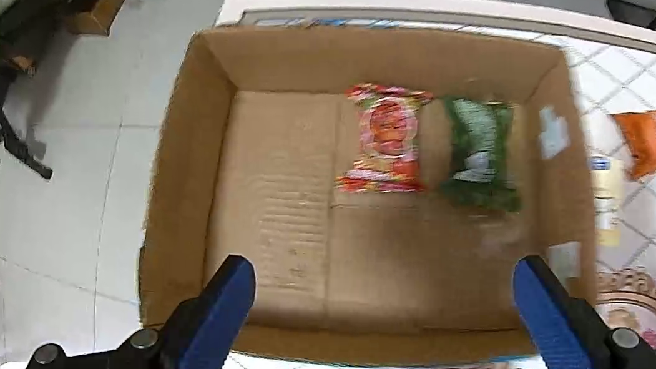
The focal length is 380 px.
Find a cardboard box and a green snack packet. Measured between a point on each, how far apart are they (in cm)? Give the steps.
Cardboard box: at (96, 20), depth: about 118.1 cm
Green snack packet: at (480, 127), depth: about 34.3 cm
Offset in the image plane: about 137.6 cm
Depth offset = 118.1 - 34.3 = 83.8 cm
Total distance = sqrt(offset in the image plane^2 + depth offset^2) = sqrt(137.6^2 + 83.8^2) = 161.1 cm
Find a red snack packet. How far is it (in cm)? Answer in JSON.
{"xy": [387, 164], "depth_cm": 34.7}
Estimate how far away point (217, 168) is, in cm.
35.8
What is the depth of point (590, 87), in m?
0.42
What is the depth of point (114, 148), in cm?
110.4
